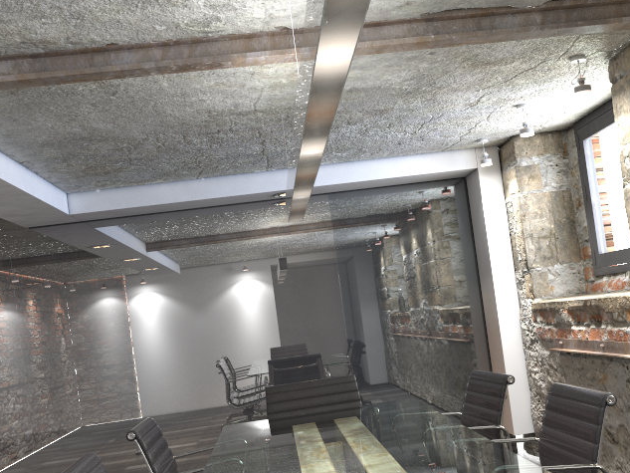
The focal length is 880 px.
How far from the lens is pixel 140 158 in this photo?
499 centimetres

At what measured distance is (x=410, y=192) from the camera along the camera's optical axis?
6.29 m

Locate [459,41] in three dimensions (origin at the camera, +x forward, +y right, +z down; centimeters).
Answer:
(314, 51, -69)

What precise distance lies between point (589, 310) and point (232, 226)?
2668 millimetres

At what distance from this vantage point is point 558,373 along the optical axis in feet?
16.9

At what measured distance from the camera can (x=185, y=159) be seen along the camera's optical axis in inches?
203

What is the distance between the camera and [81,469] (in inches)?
99.2

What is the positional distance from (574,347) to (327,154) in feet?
6.29

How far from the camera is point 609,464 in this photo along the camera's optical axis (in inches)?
178

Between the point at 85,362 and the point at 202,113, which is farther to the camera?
the point at 85,362

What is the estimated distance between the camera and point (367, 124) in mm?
4798

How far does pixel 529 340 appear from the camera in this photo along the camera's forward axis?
223 inches

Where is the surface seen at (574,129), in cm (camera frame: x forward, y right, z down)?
(549, 163, -67)

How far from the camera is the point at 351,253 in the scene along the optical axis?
6227 millimetres

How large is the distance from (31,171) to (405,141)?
85.0 inches

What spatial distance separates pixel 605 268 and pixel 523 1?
102 inches

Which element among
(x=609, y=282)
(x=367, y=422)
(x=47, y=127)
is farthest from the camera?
(x=609, y=282)

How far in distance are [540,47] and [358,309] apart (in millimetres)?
2912

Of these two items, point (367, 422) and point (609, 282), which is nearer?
point (367, 422)

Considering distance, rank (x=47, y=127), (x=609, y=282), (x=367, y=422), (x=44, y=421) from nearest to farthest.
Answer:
(x=367, y=422), (x=47, y=127), (x=609, y=282), (x=44, y=421)

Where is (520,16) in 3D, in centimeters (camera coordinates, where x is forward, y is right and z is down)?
(316, 73, -79)

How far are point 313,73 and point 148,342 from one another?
4.66 m
